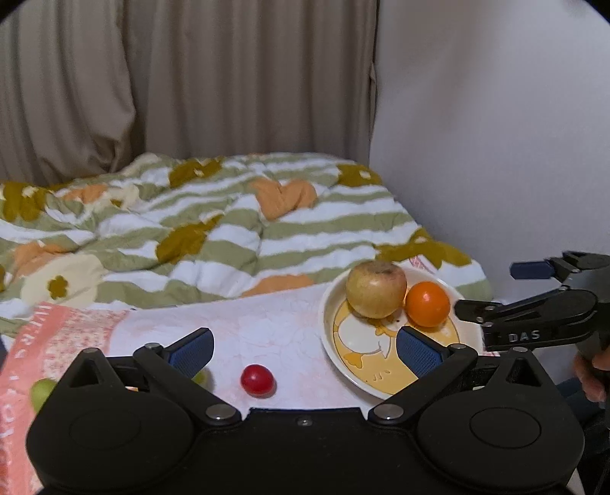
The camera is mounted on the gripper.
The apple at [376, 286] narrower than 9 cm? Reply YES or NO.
YES
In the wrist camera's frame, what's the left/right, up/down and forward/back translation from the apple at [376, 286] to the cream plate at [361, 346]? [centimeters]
1.4 to the left, 6.9 down, 0.4 forward
